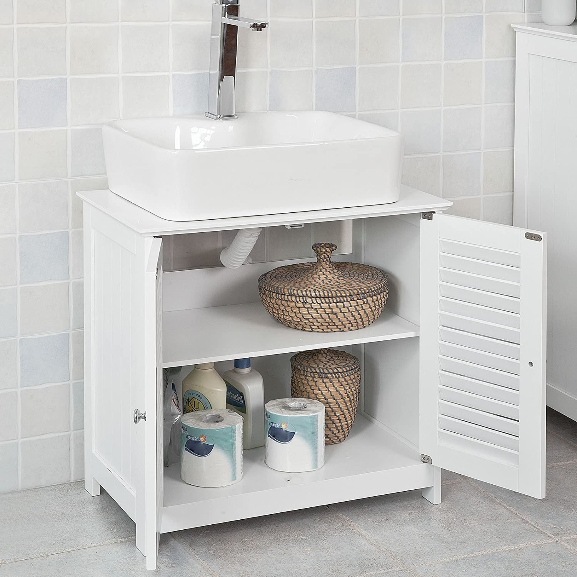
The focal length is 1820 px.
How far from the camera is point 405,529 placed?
400cm

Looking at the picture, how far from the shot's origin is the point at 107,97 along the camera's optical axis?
416 centimetres

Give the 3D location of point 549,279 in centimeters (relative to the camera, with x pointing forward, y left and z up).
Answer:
(489, -70, 3)

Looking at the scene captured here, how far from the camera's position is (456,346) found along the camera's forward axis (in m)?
3.93

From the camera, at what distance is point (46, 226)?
13.7ft

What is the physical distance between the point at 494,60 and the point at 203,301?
1053 mm

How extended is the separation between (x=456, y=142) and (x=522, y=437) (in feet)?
4.25

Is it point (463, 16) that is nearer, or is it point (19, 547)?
point (19, 547)

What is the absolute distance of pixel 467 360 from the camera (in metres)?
3.91

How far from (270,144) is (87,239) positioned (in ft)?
1.63

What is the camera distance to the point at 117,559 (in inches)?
148

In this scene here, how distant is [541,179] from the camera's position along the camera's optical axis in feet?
15.9

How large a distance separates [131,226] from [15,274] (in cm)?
77

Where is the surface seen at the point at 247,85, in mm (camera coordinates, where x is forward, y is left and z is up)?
(4407, 98, 490)

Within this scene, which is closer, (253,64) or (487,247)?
(487,247)

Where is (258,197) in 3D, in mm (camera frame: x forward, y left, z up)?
(3629, 60, 181)

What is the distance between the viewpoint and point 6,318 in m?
4.19

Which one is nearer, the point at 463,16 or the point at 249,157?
the point at 249,157

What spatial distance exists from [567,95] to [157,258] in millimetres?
1544

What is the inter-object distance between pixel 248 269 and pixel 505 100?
2.94ft

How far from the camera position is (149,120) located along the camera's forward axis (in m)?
4.17
